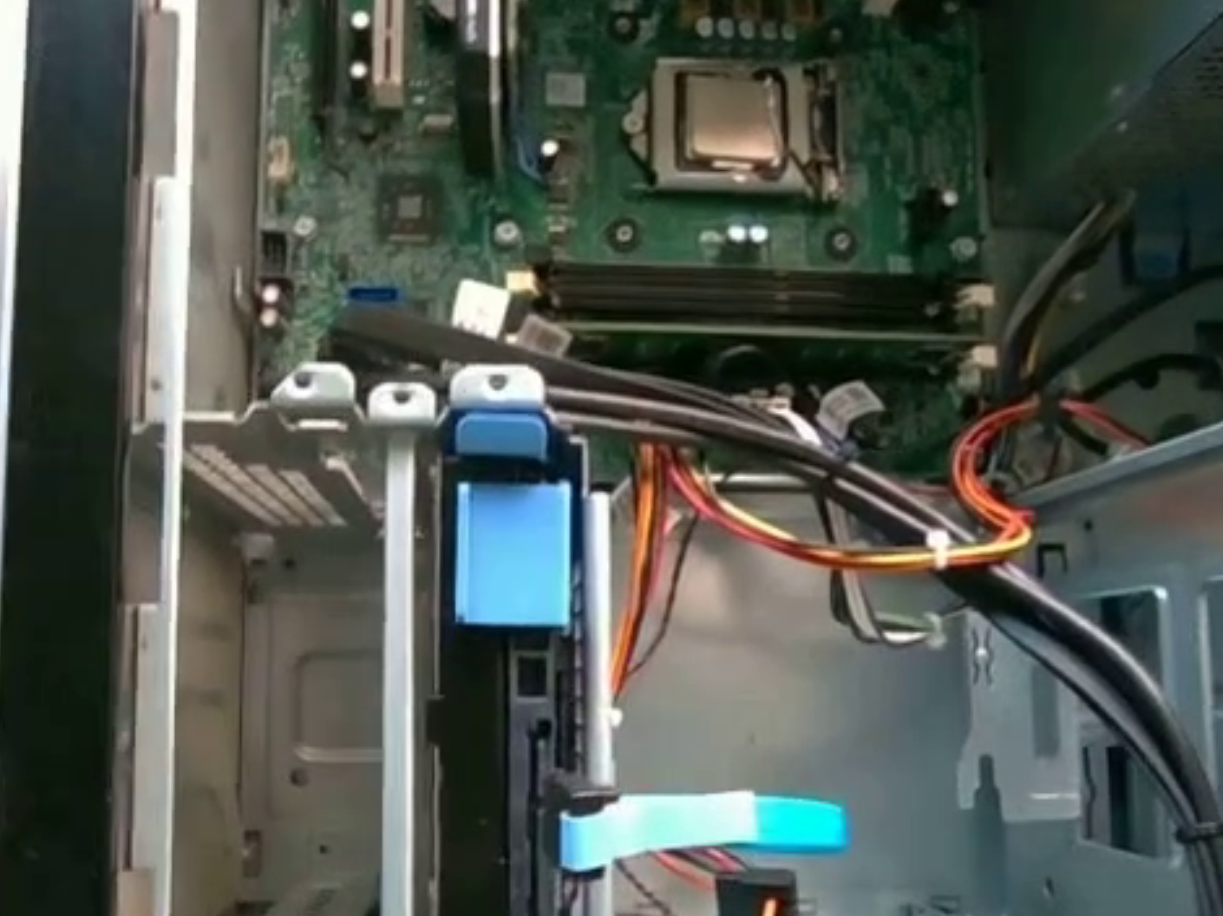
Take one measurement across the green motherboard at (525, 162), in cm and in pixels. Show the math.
Real size ~ 24.4 cm
Opposite edges: (264, 162), (979, 162)
Size in pixels = 979 - 264 = 715 px
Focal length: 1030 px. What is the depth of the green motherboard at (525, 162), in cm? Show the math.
Distance = focal length * real size / size in pixels = 1030 * 24.4 / 715 = 35.1 cm
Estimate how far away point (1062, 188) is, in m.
0.338
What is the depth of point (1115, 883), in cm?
27.8
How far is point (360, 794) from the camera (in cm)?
33.5
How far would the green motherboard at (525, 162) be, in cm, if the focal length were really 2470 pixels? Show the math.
Distance = focal length * real size / size in pixels = 2470 * 24.4 / 715 = 84.3 cm
